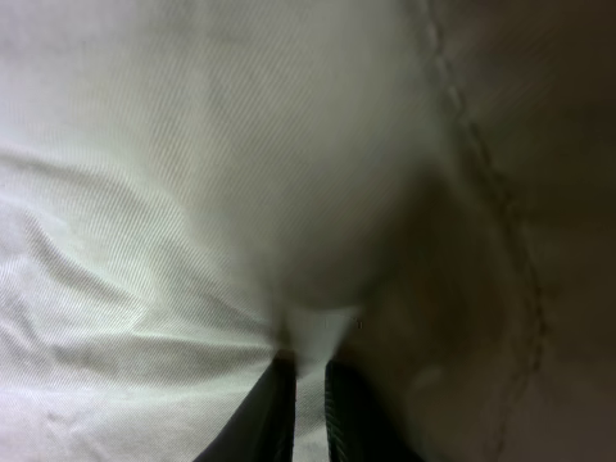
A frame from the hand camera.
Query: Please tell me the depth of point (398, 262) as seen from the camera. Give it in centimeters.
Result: Looks like 7.4 centimeters.
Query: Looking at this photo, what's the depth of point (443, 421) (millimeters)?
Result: It's about 92 millimeters away.
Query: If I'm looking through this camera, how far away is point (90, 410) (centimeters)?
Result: I'd say 11.3 centimeters.
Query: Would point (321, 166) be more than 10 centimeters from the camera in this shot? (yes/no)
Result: No.
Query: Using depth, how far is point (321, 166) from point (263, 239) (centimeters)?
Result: It's about 1.9 centimeters.
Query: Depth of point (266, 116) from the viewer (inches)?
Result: Its depth is about 2.5 inches.
